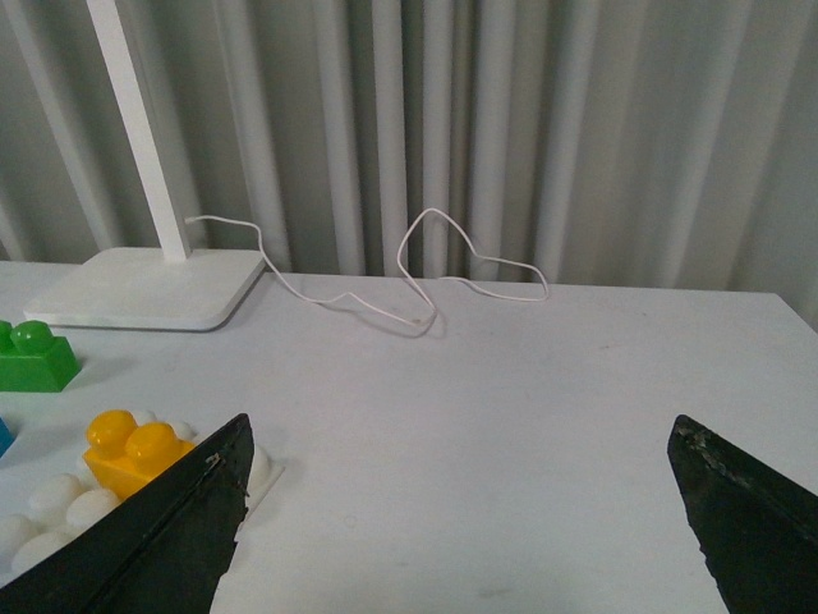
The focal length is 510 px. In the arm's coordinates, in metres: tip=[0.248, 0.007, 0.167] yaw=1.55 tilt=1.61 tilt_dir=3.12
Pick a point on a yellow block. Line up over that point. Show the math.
Yellow block: pixel (131, 450)
Spot straight below the gripper: below the image
Error right in the image ≈ -0.164 m
Error up in the image ≈ 0.130 m
Image right, in the arm's axes = (cos(yaw), sin(yaw)) = (cos(1.55), sin(1.55)) = (0.021, 1.000)
Image up, in the arm's axes = (-sin(yaw), cos(yaw)) = (-1.000, 0.021)
Move = error right × image right + error up × image up = -0.164 × (0.021, 1.000) + 0.130 × (-1.000, 0.021) = (-0.133, -0.161) m
Goal = tip + move = (0.248, 0.007) + (-0.133, -0.161) = (0.115, -0.154) m
Distance to move = √((-0.133)² + (-0.161)²) = 0.209 m
Lined up to begin with (within 0.02 m)? 0.209 ≥ 0.02, so no
